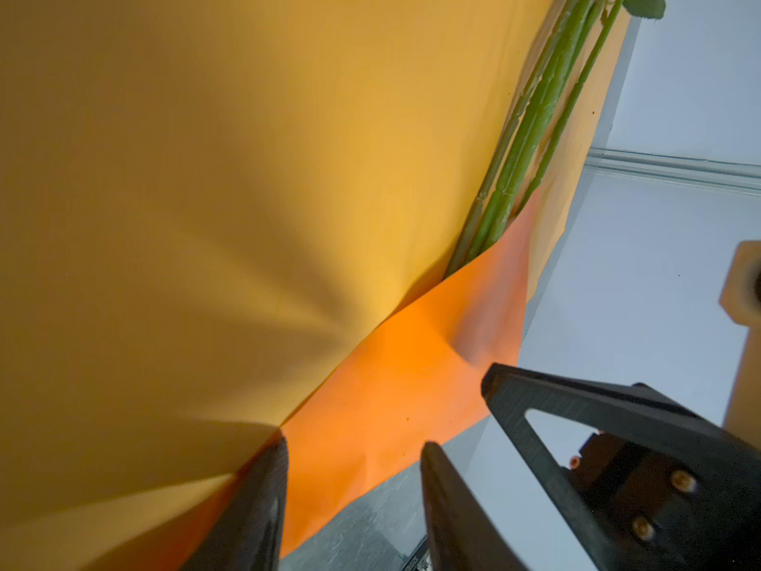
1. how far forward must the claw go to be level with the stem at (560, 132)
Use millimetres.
156 millimetres.
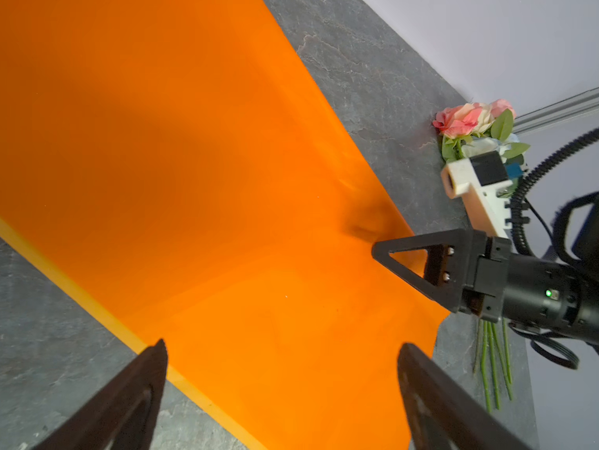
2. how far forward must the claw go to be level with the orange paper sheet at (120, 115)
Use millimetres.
144 millimetres.
